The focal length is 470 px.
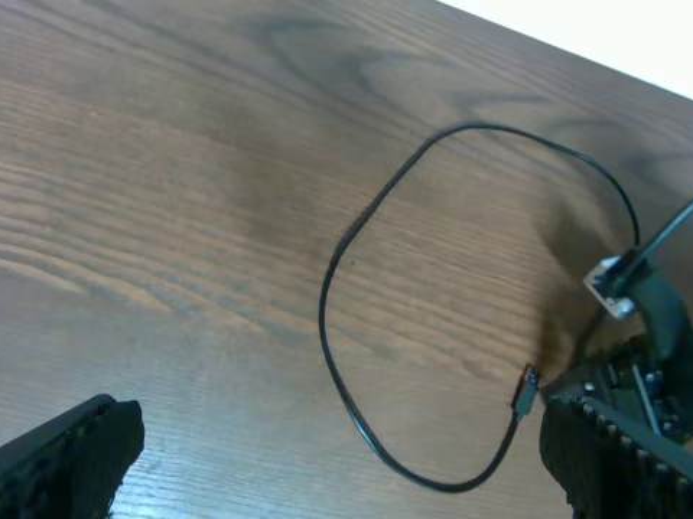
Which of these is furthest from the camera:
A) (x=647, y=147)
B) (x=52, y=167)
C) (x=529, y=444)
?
(x=647, y=147)

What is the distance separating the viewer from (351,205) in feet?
1.313

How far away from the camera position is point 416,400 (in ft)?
1.263

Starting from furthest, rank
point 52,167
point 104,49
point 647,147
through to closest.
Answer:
point 647,147, point 104,49, point 52,167

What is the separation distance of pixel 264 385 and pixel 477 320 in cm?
18.9

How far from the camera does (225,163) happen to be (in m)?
0.380

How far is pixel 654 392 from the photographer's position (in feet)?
1.022

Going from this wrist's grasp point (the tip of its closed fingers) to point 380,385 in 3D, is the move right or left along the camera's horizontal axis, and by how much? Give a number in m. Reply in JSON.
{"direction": "right", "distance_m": 0.029}

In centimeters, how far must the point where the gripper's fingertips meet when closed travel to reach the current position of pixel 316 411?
28.2

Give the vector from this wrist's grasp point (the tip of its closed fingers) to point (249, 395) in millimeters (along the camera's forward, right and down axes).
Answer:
(258, -72, 69)

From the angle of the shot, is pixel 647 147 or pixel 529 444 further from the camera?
pixel 647 147

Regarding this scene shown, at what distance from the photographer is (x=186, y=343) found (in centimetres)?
34.8

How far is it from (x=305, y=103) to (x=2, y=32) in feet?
0.778

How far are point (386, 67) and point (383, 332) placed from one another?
0.242 m

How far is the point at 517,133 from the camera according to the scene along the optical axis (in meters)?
0.456

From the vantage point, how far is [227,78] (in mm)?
392

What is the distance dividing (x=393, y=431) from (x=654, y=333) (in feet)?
0.666

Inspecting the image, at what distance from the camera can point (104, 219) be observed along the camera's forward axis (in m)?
0.349

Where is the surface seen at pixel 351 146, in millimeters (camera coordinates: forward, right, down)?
(410, 4, -99)

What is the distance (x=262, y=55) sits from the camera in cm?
40.4

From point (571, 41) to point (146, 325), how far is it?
487 mm

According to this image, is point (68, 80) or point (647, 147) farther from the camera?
point (647, 147)

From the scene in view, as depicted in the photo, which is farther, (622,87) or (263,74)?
(622,87)

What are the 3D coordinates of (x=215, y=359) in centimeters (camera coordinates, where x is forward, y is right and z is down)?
(35.2, -9.8, 7.5)

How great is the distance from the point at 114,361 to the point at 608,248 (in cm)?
45.0

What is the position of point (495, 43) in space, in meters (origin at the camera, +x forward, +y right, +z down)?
(0.469, 0.150, -0.217)

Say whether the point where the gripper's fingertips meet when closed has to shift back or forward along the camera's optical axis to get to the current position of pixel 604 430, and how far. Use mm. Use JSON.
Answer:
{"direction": "back", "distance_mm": 17}
